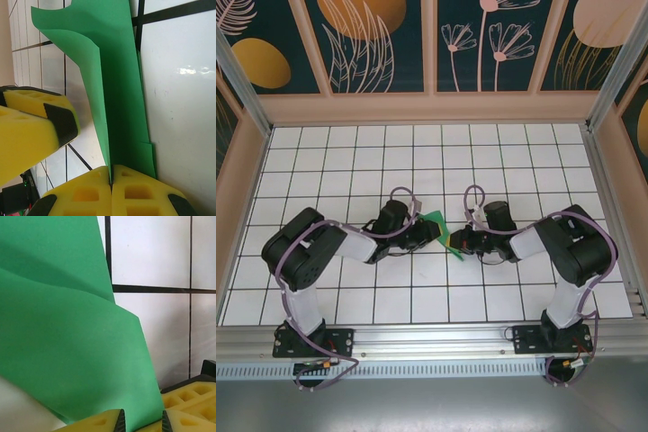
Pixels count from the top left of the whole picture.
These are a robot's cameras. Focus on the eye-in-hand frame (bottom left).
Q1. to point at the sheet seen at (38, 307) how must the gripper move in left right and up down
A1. 3.5 centimetres left, then 4.5 centimetres up

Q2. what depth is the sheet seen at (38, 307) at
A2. 7.9 centimetres

